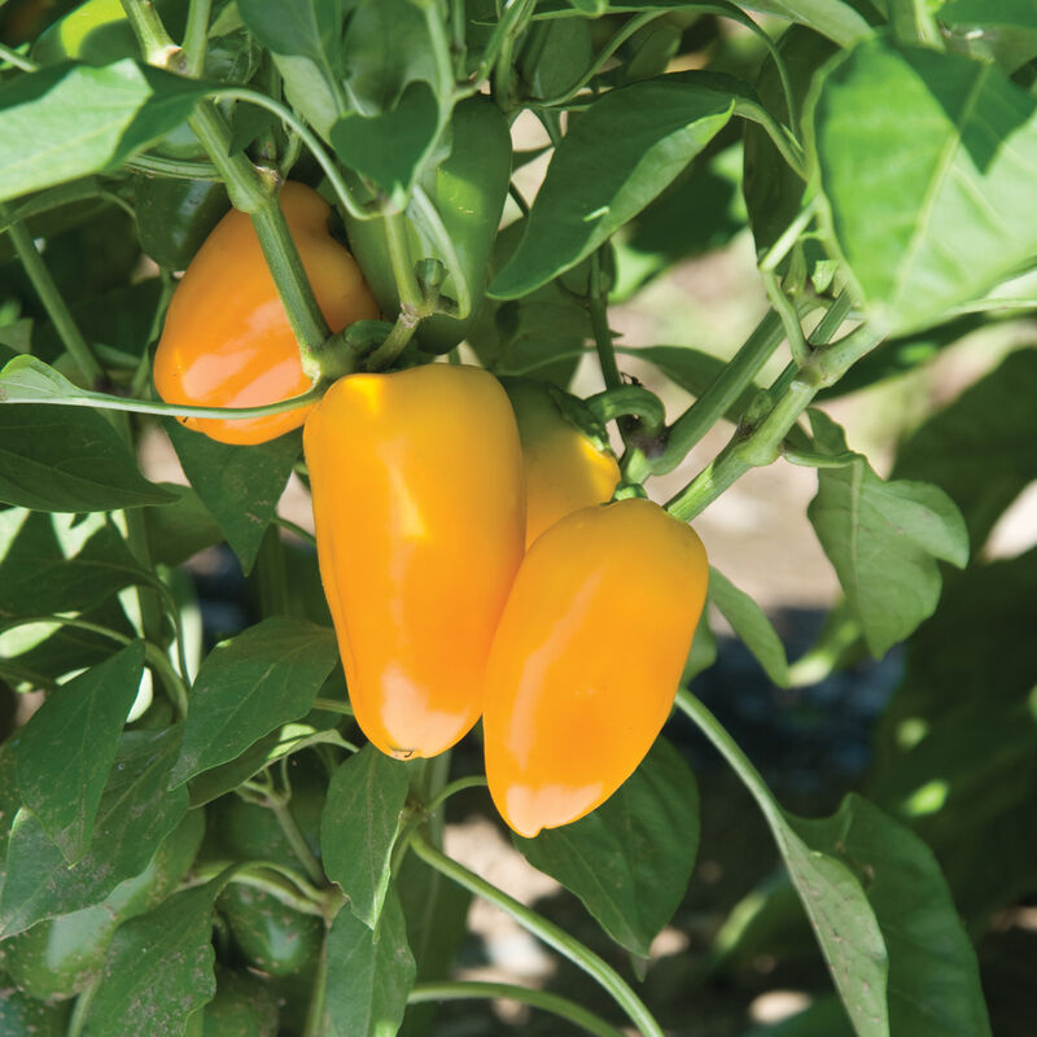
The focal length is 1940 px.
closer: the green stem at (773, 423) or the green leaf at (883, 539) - The green stem.
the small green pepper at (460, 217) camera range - 452 mm.
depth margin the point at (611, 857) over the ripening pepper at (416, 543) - 99 mm.
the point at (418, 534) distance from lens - 458 mm.
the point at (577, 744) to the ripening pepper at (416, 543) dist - 61 mm.
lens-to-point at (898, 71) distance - 365 mm.
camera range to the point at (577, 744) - 463 mm.
